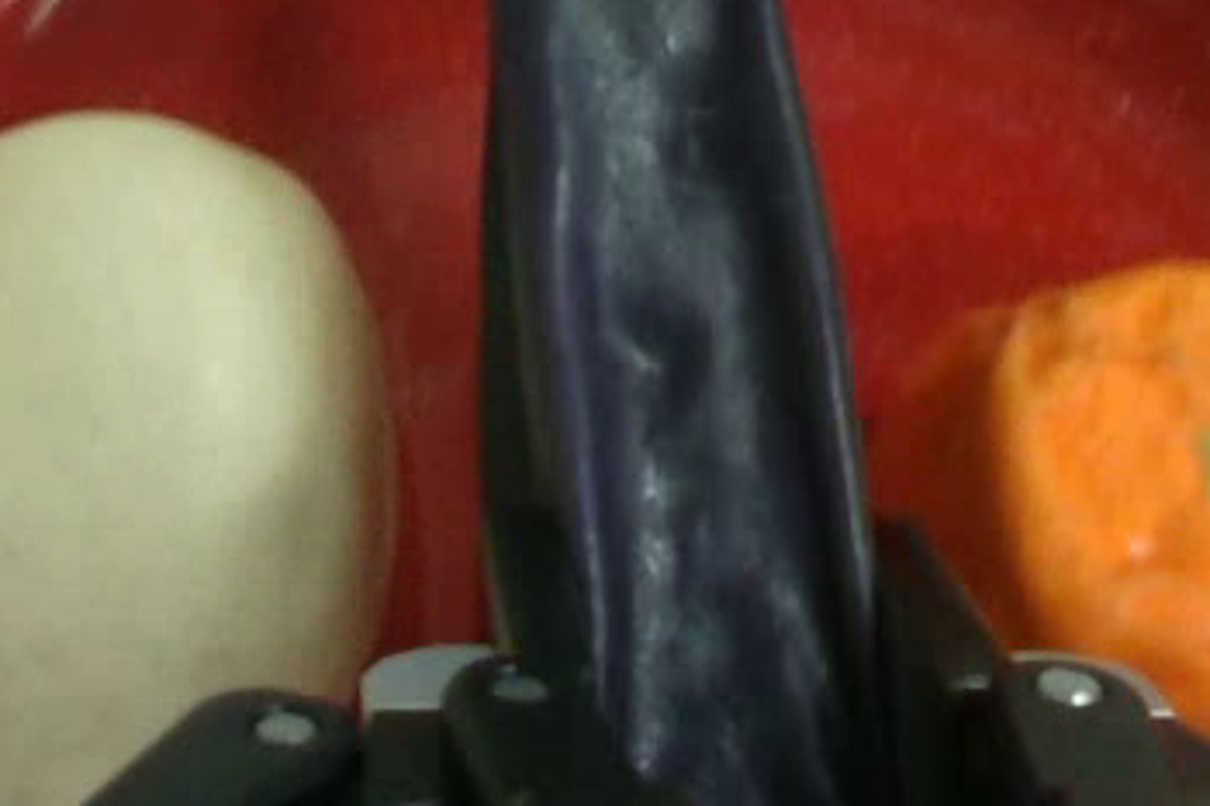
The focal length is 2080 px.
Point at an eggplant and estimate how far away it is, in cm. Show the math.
Pixel: (682, 565)
Edge pixels: (488, 201), (815, 171)
Span in pixels = √((815 - 488)² + (201 - 171)²) = 328 px
Physical span ≈ 2.7 cm
Distance from the camera = focal length · physical span / span in pixels = 2080 · 2.7 / 328 = 17.1 cm
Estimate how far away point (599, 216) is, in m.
0.169
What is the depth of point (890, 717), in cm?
15.4
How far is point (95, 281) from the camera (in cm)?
22.2
